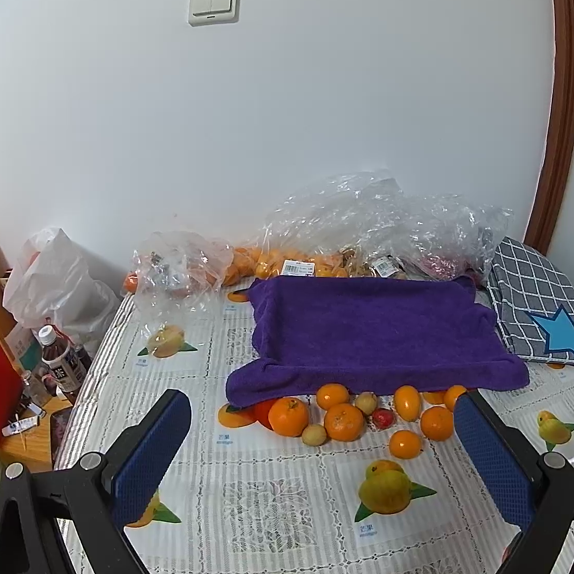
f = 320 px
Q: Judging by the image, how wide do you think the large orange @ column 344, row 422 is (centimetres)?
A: approximately 4.3 cm
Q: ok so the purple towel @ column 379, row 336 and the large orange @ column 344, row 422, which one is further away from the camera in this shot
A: the purple towel
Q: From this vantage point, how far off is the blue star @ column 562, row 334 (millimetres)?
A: approximately 451 mm
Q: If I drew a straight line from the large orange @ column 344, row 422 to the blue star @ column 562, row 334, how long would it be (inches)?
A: approximately 17.2 in
